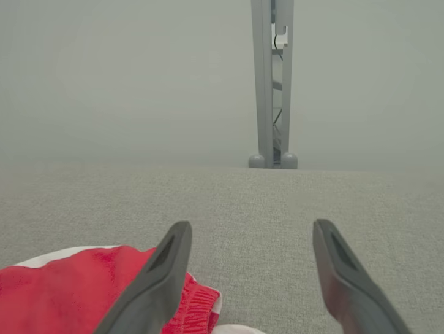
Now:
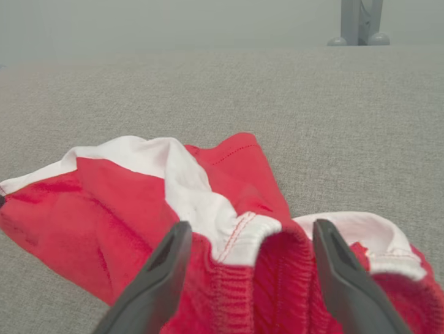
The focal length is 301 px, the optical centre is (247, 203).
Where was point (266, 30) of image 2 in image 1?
[197, 145]
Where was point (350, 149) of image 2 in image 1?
[255, 259]
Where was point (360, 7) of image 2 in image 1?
[273, 133]
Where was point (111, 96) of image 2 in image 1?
[47, 207]
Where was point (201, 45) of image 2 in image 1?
[139, 154]
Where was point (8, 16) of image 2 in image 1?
out of view
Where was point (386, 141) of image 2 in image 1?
[282, 252]
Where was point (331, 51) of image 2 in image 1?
[245, 174]
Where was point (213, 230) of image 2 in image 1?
out of view
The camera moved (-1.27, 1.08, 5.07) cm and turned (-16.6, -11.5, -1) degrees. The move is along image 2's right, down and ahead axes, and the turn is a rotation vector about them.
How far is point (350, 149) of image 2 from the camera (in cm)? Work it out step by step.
Match in image 1: (255, 259)
Lens distortion: small
Without the rotation = (255, 259) rotated by (16.6, 11.5, 1) degrees = (316, 172)
Parallax in x = 316 - 350 = -34 px
Pixels from centre = 316 - 247 = 69 px
Depth = (focal length * move right - pixels from centre * move ahead) / parallax = (301 * (-1.27) - 69 * 5.07) / (-34) = (-382.27 - 349.83) / (-34) = -732.1 / (-34) = 21.5 cm
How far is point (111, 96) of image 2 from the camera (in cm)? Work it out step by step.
Match in image 1: (47, 207)
Lens distortion: small
Without the rotation = (47, 207) rotated by (16.6, 11.5, 1) degrees = (120, 119)
Parallax in y = 119 - 96 = 23 px
Pixels from centre = 119 - 203 = -84 px
Depth = (focal length * move down - pixels from centre * move ahead) / parallax = (301 * 1.08 - (-84) * 5.07) / 23 = (325.08 - (-425.88)) / 23 = 750.96 / 23 = 32.7 cm
